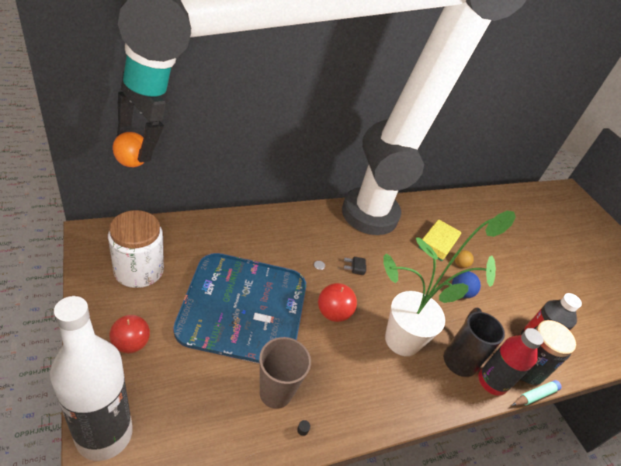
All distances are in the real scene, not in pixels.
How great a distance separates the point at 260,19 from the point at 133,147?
1.082 ft

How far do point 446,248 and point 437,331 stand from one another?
288mm

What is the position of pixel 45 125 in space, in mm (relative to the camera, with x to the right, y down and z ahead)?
(-498, -202, 910)

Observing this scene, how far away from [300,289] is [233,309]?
0.138m

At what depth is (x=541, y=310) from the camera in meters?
0.911

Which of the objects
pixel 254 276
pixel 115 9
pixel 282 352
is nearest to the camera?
pixel 282 352

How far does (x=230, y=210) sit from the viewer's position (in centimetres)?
106.1

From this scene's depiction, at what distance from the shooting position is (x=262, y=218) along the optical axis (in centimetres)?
106.1

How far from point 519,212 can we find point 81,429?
1097mm

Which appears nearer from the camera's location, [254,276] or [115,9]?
[115,9]

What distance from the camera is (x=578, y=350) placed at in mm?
963

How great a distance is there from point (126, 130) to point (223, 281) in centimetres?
33.8

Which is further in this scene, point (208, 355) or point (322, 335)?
point (322, 335)

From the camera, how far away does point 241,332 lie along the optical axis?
2.777 feet

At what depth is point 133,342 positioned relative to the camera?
75.1 centimetres

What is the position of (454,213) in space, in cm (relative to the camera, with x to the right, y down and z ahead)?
(35.8, -4.9, 120.3)

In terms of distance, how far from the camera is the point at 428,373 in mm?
861

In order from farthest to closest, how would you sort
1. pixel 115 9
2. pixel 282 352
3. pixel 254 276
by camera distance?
pixel 254 276
pixel 115 9
pixel 282 352

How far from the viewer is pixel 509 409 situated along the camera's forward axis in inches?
33.07

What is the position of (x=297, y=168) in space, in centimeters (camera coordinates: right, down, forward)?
(-3.2, -15.8, 119.2)

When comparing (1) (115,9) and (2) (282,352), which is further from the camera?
(1) (115,9)

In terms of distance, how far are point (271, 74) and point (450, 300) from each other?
57.8cm

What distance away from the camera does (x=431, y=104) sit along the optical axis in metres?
0.892
